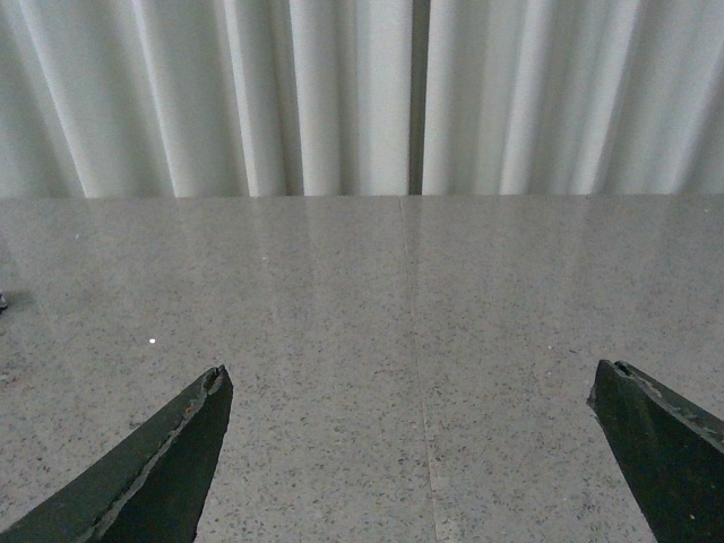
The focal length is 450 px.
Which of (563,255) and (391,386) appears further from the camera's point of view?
(563,255)

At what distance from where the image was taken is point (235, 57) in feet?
1.925

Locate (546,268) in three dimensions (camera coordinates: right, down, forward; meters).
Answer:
(0.194, -0.009, 0.472)

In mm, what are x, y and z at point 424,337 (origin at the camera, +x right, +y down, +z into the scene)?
(51, 50, 374)

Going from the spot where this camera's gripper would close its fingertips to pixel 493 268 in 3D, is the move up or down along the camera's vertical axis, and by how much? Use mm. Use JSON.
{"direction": "up", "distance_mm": 31}

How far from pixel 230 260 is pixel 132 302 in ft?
0.357

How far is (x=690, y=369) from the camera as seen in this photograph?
337 mm

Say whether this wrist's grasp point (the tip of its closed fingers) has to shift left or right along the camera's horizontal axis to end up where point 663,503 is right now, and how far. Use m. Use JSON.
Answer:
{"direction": "right", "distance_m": 0.047}

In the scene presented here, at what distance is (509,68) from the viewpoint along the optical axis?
23.67 inches

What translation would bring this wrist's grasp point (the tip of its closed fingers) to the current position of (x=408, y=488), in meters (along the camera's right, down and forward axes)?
(0.019, 0.098, 0.156)

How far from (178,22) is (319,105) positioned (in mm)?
208

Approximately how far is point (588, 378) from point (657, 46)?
1.679ft

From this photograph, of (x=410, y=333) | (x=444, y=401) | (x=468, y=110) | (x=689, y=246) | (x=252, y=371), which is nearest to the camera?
(x=444, y=401)

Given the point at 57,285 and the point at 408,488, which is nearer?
the point at 408,488

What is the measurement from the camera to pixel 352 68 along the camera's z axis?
2.033 ft

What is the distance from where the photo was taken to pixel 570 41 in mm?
590

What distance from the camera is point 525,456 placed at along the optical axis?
27.3cm

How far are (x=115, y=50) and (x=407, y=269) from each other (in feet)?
1.677

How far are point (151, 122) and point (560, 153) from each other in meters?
0.609

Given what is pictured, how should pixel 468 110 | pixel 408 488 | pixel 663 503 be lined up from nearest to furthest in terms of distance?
pixel 663 503 < pixel 408 488 < pixel 468 110

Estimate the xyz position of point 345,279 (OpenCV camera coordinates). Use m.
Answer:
(-0.017, 0.003, 0.455)

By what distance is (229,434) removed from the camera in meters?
0.290

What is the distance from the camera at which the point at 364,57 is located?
0.605 metres

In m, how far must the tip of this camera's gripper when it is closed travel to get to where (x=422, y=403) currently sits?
0.223

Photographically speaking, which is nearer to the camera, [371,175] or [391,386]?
[391,386]

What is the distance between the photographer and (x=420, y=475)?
26.3 cm

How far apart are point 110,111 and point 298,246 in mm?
372
